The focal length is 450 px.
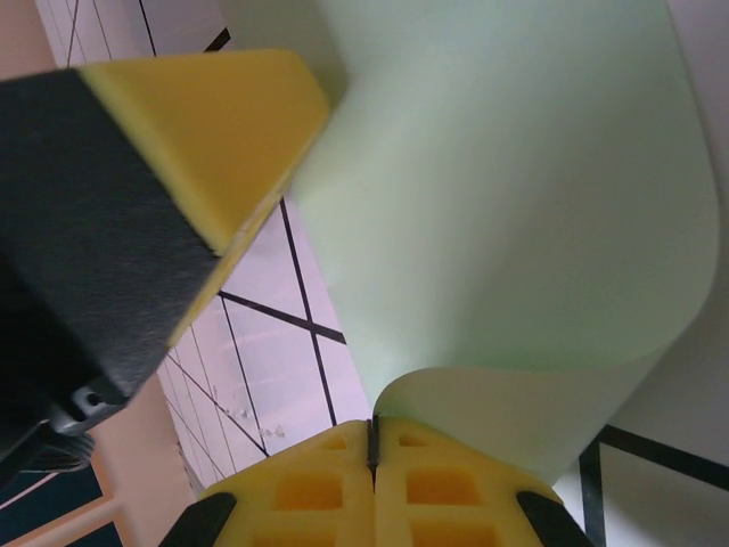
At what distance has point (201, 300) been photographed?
0.086m

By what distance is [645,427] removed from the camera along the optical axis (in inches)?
2.76

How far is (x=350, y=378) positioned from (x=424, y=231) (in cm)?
6.8

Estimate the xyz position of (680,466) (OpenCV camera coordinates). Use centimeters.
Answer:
(4.8, 2.9, 6.8)

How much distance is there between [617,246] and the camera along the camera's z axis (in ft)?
0.215

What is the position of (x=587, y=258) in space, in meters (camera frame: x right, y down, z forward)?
(0.035, -0.003, 0.070)

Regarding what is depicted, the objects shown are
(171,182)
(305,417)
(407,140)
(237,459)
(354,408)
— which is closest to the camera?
(171,182)

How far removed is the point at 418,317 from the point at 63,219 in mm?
74

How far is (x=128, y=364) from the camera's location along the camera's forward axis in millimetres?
82

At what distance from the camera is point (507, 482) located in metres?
0.065

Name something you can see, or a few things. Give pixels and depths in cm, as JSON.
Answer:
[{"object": "sheet", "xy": [513, 205], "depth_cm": 7.8}]

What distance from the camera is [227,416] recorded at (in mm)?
325

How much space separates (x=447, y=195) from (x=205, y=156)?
0.149 ft

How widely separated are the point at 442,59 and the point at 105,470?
728 mm

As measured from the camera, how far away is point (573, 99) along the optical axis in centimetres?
6.4

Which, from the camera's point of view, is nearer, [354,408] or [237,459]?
[354,408]

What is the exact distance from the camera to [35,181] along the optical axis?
0.234ft

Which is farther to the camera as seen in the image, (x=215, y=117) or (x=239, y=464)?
(x=239, y=464)
